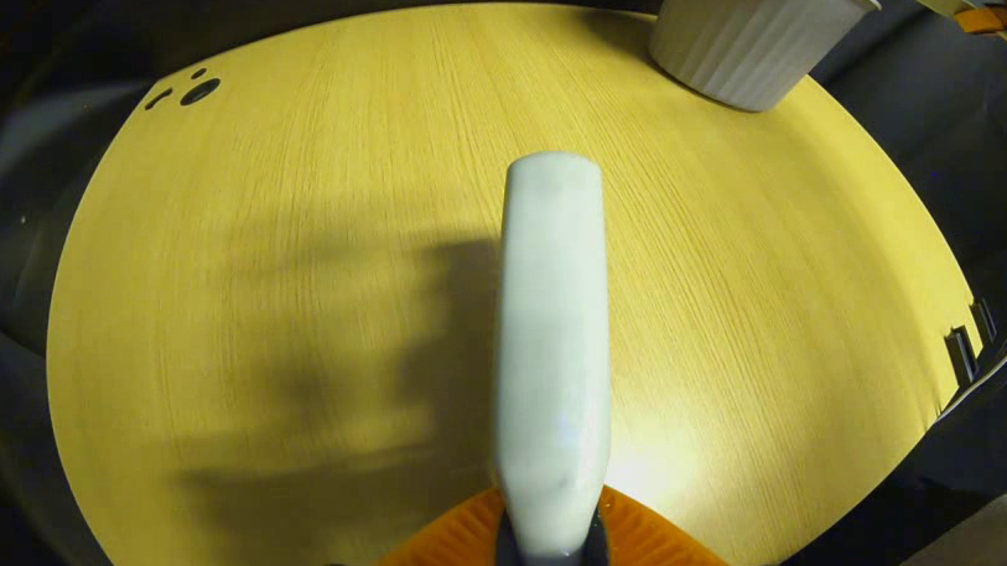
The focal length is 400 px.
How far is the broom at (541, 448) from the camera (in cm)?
10.3
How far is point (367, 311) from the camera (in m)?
0.201
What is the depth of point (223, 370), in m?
0.171
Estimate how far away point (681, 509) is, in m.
0.194
